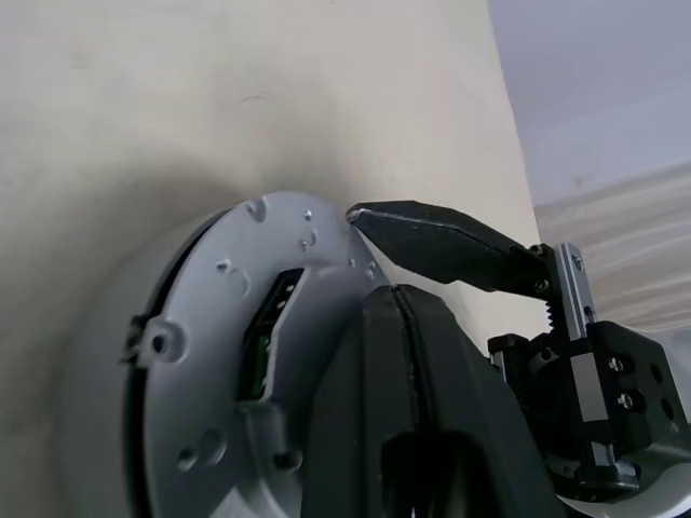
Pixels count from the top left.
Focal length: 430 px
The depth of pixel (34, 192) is 86 mm.
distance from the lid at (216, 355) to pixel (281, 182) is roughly 86 mm
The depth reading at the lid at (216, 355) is 73 mm.
